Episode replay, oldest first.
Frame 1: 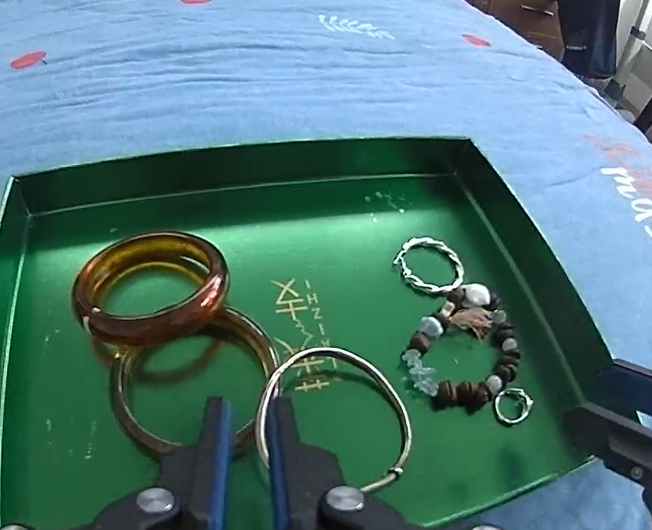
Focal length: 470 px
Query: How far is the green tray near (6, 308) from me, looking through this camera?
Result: approx. 194 mm
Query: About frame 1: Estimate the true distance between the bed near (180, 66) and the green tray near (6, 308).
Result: approx. 300 mm
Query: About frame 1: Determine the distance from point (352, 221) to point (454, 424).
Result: approx. 133 mm
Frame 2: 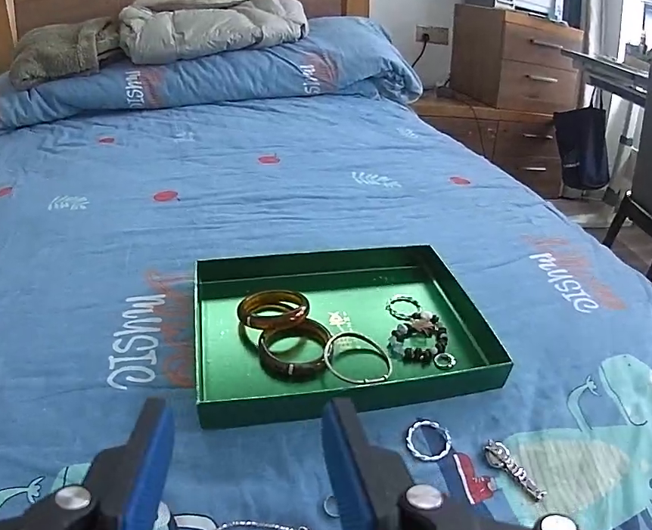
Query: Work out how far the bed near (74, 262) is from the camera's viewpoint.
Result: approx. 573 mm
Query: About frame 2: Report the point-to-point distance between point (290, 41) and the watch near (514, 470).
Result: approx. 1411 mm
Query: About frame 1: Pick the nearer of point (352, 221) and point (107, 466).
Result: point (107, 466)
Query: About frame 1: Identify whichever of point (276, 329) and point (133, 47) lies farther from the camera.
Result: point (133, 47)
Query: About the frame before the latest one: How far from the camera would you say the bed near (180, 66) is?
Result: approx. 402 mm
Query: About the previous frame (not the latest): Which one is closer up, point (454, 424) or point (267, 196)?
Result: point (454, 424)
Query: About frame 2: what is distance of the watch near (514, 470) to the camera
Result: approx. 358 mm
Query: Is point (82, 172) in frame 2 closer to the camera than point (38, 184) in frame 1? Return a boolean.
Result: false
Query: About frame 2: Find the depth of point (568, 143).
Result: approx. 1749 mm
